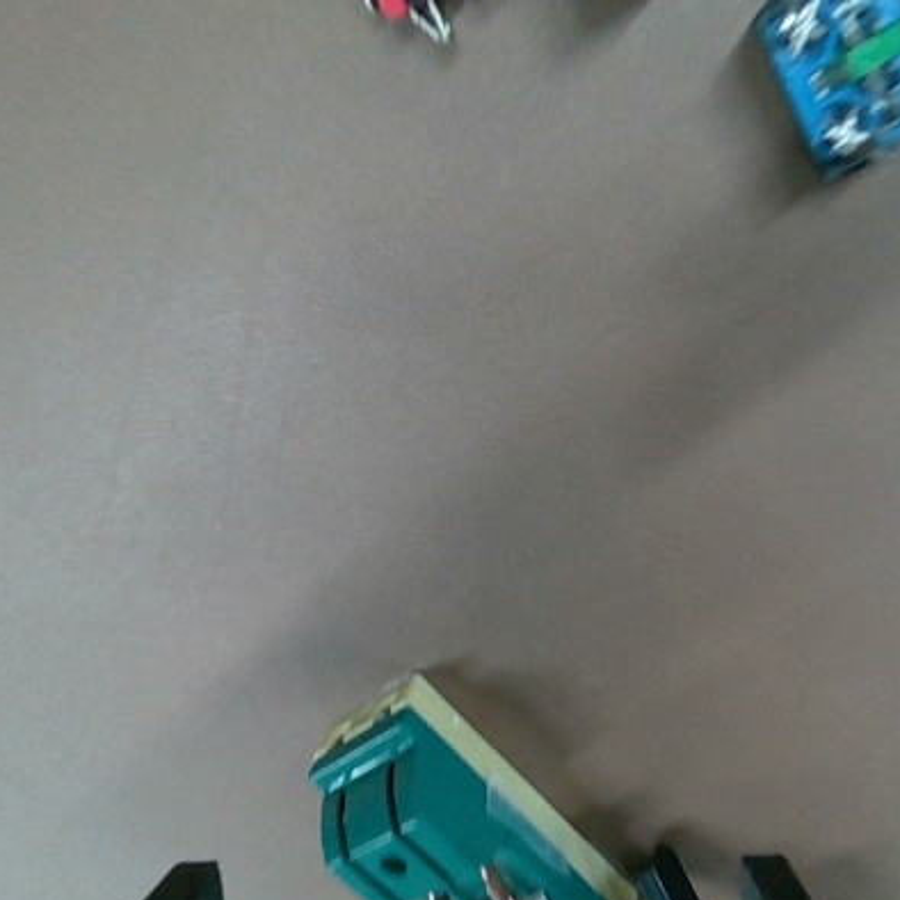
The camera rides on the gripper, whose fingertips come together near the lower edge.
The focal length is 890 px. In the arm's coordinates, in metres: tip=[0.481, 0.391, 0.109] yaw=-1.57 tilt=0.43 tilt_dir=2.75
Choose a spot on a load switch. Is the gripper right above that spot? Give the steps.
Load switch: at (471, 839)
Where the gripper would land: (565, 573)
Offset right in the picture ~ -0.023 m
Offset up in the picture ~ -0.074 m
Picture right, in the arm's axes = (cos(yaw), sin(yaw)) = (cos(-1.57), sin(-1.57)) = (0.001, -1.000)
Picture up, in the arm's axes = (-sin(yaw), cos(yaw)) = (1.000, 0.001)
Move = offset right * picture right + offset up * picture up = -0.023 * (0.001, -1.000) + (-0.074) * (1.000, 0.001) = (-0.074, 0.023) m
Goal = tip + move = (0.481, 0.391) + (-0.074, 0.023) = (0.407, 0.414) m
Length of the move = sqrt((-0.074)**2 + 0.023**2) = 0.077 m
Lined up (within 0.02 m)? 0.077 >= 0.02, so no
